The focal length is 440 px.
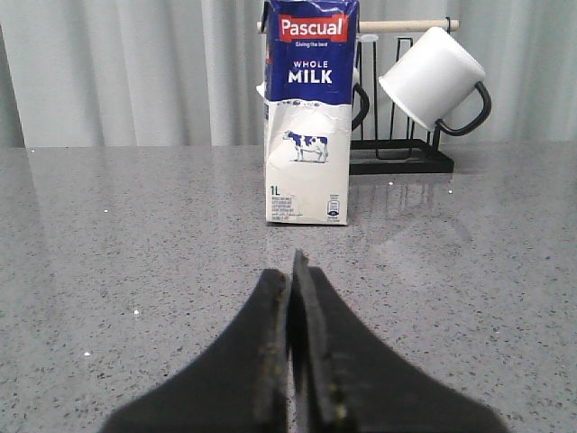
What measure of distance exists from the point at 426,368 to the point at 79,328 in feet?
0.661

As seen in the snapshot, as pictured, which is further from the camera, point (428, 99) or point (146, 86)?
point (146, 86)

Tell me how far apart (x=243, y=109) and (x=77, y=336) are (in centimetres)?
51.2

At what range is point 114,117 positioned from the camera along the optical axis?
0.706 m

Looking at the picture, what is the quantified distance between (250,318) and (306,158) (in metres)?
0.295

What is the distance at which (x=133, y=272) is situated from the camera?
1.090 feet

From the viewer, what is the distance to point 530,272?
329mm

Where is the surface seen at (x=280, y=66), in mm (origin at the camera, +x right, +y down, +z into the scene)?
(-7, -107, 360)

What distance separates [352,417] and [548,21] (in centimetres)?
79.2

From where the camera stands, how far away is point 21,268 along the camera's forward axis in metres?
0.341

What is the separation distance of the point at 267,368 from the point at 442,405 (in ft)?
0.094

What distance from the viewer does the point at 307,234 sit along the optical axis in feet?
1.287

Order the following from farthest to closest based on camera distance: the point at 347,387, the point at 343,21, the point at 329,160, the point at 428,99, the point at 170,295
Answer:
1. the point at 428,99
2. the point at 329,160
3. the point at 343,21
4. the point at 170,295
5. the point at 347,387

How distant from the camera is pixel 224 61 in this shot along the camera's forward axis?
676mm

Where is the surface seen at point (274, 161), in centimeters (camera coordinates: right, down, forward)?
(-1.3, -3.2, 38.5)

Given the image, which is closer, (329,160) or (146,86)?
(329,160)

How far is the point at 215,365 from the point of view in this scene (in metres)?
0.073

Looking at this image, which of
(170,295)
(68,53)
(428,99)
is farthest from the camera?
(68,53)

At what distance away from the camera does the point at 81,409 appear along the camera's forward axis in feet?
0.695

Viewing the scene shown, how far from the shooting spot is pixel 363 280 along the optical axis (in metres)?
0.320

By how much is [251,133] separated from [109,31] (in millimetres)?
255

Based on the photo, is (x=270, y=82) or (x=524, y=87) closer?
(x=270, y=82)

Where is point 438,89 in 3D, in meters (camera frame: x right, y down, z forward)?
(0.168, -0.122, 0.501)
